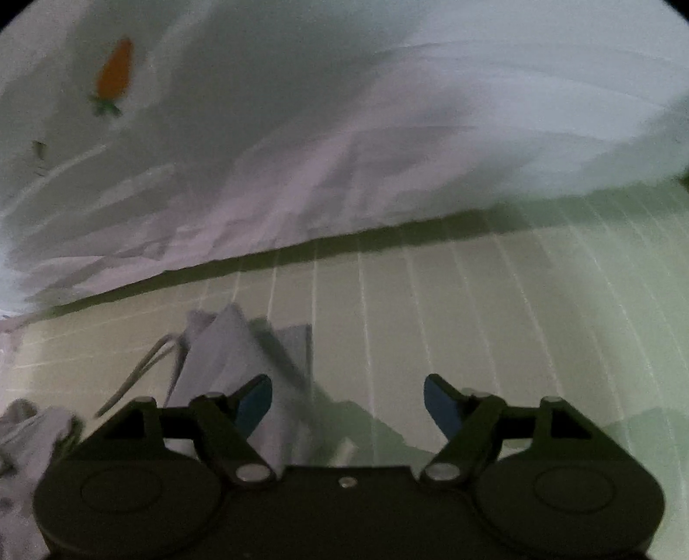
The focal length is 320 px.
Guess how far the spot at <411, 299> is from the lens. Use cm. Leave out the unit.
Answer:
22.2
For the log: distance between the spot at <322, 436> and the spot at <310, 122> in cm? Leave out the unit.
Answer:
20.6
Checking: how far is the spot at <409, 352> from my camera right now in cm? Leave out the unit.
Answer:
19.6
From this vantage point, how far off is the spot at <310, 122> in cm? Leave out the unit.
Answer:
20.9
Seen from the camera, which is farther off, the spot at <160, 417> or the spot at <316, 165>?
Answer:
spot at <316, 165>
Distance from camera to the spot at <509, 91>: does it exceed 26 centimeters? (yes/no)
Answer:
No.
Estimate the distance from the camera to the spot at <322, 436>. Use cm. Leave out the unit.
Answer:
17.3
